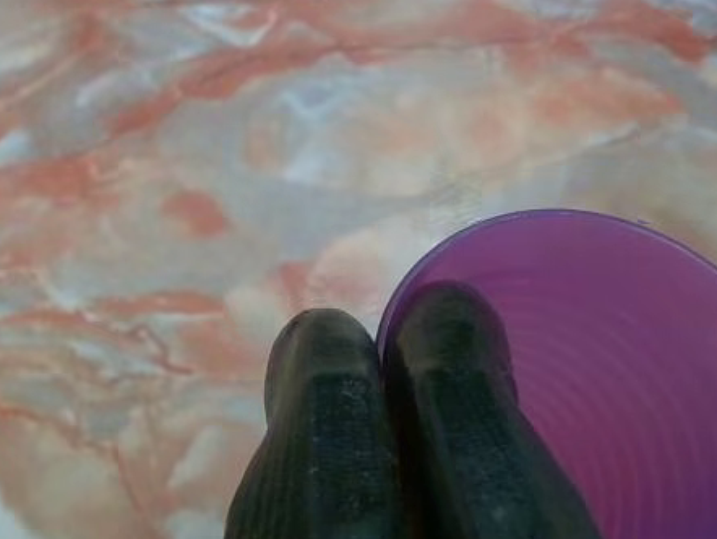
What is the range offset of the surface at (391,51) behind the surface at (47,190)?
Looks like 7.2 centimetres.
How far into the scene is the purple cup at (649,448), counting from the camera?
That's 12.6 centimetres.
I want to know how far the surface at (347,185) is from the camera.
The depth is 26.8 centimetres.
